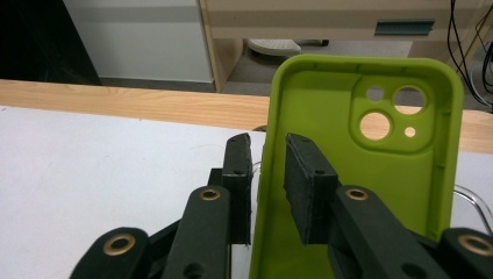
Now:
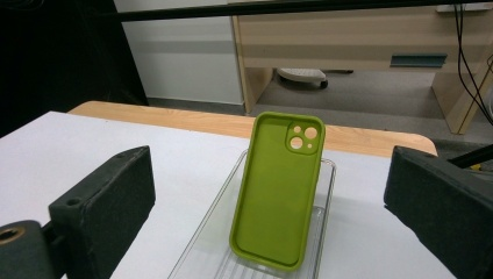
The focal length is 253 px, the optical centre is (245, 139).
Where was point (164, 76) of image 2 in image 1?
[117, 51]
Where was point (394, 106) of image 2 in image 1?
hidden
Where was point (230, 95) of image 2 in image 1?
[198, 72]
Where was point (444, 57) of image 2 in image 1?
[431, 23]
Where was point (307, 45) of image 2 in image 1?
[284, 11]
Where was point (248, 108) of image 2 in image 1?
[218, 86]
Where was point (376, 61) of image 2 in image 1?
[360, 28]
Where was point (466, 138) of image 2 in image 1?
hidden
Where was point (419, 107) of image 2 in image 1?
hidden
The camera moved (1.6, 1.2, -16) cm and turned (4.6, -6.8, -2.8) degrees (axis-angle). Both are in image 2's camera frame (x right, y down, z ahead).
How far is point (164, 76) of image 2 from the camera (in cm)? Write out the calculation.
In image 1: (117, 51)
Lens distortion: small
With the camera's turn undone = (117, 51) rotated by (-4.6, 6.8, 2.8) degrees = (159, 72)
Disparity in x = 159 - 164 = -5 px, too small to triangulate
Depth by eye ≈ 176.8 cm
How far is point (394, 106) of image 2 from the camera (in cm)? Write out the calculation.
In image 1: hidden, so can't triangulate
Depth by eye ≈ 159.2 cm
